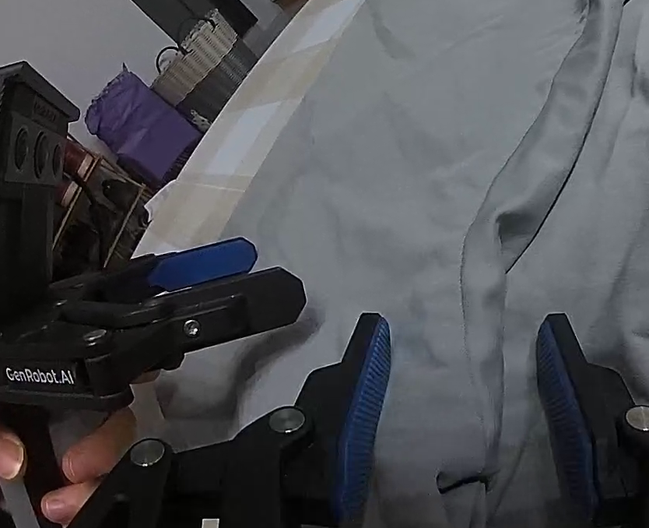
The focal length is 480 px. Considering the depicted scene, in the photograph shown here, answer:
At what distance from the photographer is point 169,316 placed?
13.6cm

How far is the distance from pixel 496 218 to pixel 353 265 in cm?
6.2

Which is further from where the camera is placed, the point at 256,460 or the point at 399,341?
the point at 399,341

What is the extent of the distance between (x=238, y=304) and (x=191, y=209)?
0.921ft

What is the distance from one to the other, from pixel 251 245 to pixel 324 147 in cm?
6.3

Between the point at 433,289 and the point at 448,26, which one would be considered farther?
the point at 448,26

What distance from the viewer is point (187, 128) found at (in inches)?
69.01

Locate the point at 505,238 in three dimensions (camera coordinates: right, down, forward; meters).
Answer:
(0.057, -0.008, 0.142)

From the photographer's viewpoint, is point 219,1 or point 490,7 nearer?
point 490,7

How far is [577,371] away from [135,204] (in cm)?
186.5

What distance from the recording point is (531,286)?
128 mm

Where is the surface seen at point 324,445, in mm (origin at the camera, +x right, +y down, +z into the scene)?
(-1, 32, 80)

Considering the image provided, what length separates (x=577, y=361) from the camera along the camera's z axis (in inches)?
3.50

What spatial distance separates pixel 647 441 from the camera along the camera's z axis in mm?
61

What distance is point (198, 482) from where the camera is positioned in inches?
3.04

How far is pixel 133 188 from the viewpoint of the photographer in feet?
5.730

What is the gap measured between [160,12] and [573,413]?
3.041 metres

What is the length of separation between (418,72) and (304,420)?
191 millimetres

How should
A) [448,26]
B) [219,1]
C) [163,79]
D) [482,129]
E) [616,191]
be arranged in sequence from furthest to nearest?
[219,1] → [163,79] → [448,26] → [482,129] → [616,191]

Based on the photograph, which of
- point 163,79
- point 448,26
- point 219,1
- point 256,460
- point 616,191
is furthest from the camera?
point 219,1

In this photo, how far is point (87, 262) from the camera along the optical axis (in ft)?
5.629

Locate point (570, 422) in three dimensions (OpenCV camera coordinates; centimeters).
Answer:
(4.4, 3.1, 7.8)

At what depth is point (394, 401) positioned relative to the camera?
140 mm
